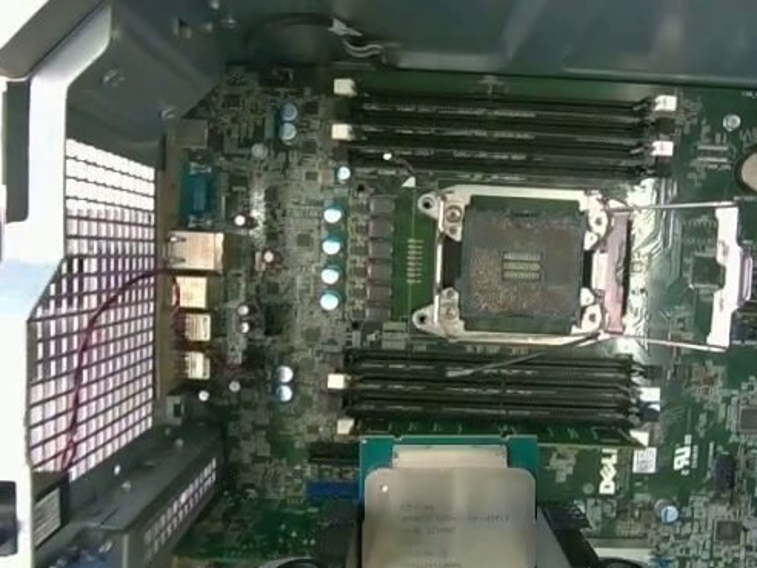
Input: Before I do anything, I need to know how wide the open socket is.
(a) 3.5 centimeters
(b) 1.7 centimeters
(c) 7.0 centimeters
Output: (c) 7.0 centimeters
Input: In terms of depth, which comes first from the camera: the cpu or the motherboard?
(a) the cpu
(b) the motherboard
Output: (a) the cpu
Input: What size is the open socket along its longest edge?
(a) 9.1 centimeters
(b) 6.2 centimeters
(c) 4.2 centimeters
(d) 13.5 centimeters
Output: (d) 13.5 centimeters
